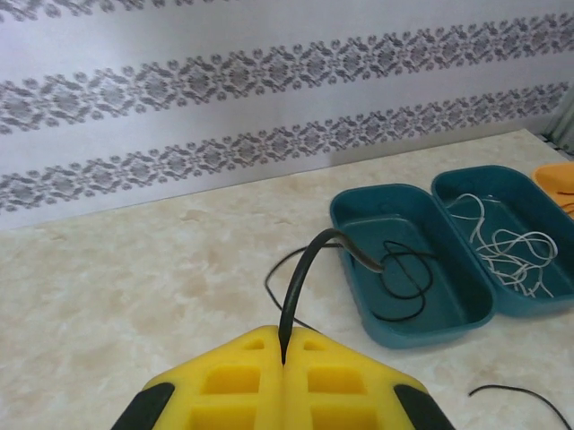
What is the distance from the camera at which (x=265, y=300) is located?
1.599ft

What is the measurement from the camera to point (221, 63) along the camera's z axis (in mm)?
497

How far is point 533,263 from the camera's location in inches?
20.30

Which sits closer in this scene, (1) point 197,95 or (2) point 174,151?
(1) point 197,95

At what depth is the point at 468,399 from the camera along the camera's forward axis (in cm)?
39.6

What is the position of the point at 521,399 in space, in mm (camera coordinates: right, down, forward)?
(273, 206, 395)

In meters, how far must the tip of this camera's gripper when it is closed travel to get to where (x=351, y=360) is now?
0.026

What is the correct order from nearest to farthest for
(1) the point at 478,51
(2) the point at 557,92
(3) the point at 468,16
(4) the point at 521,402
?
1. (4) the point at 521,402
2. (3) the point at 468,16
3. (1) the point at 478,51
4. (2) the point at 557,92

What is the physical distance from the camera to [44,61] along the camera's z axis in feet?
1.421

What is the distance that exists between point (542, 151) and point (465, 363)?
0.528 m

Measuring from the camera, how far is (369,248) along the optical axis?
544 mm

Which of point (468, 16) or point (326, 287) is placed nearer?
point (326, 287)

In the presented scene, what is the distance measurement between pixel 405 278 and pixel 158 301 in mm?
351

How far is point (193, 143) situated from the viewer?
22.51 inches

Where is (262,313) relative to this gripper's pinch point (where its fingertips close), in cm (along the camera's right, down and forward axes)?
(-2.6, 9.5, 38.0)

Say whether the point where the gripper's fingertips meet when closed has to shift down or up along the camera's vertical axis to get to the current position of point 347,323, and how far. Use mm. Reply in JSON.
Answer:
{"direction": "down", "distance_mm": 105}

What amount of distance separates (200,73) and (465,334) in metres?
0.482

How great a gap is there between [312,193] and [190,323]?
305 mm

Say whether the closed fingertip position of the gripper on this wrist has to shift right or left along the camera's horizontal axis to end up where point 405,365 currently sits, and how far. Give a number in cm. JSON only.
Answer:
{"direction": "right", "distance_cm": 15.0}

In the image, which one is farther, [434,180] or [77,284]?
[434,180]

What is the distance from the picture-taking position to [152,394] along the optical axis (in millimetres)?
60

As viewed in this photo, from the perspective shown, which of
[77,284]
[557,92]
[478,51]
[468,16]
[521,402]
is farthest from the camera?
[557,92]

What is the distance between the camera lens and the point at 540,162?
2.268ft

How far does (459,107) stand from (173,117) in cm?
53.2

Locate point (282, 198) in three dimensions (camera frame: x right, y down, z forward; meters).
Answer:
(0.004, -0.035, 0.628)

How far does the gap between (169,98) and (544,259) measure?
23.65 inches

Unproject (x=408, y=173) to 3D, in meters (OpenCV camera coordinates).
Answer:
(0.243, -0.085, 0.672)
